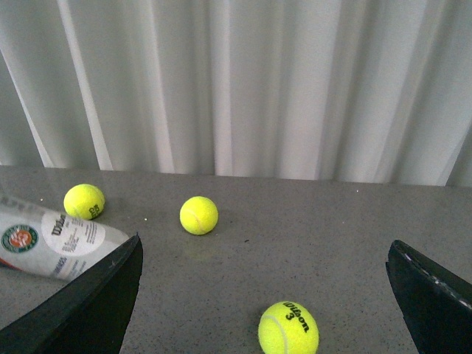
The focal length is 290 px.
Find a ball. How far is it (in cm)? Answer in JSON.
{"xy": [287, 326], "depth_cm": 31.0}
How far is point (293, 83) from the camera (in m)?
0.61
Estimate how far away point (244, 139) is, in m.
0.68
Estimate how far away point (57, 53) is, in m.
0.61
